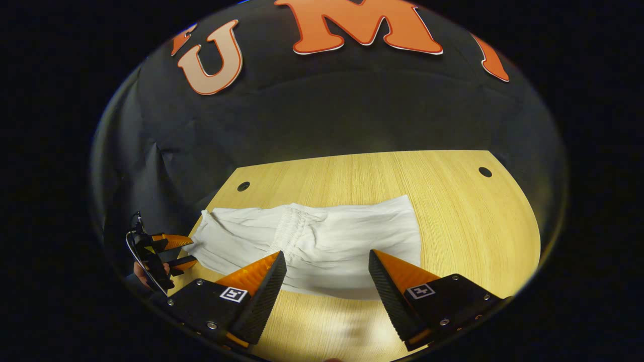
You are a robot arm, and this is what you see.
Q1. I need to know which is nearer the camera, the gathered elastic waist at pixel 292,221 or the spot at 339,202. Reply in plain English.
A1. The gathered elastic waist at pixel 292,221 is in front.

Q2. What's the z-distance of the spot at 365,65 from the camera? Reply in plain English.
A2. Looks like 26.4 cm.

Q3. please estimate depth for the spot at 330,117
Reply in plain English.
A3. I'd estimate 41.7 cm.

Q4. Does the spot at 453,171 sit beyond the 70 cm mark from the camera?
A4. no

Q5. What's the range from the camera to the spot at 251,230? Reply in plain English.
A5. 38.4 cm, roughly.

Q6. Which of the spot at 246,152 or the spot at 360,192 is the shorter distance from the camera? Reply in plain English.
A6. The spot at 360,192.

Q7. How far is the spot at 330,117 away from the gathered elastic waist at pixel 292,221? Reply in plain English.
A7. That's roughly 32.8 cm.

